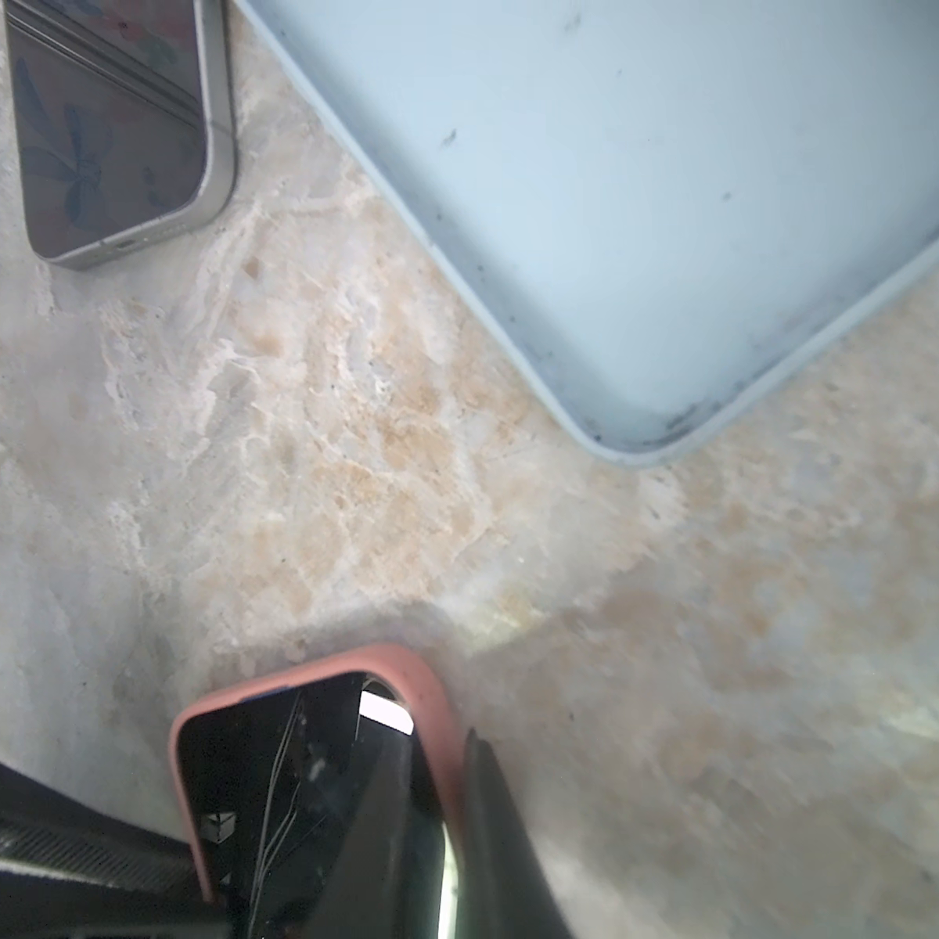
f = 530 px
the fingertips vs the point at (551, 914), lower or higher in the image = higher
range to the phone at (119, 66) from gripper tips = 16 centimeters
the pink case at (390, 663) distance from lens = 11 centimeters
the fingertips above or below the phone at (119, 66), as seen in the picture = below
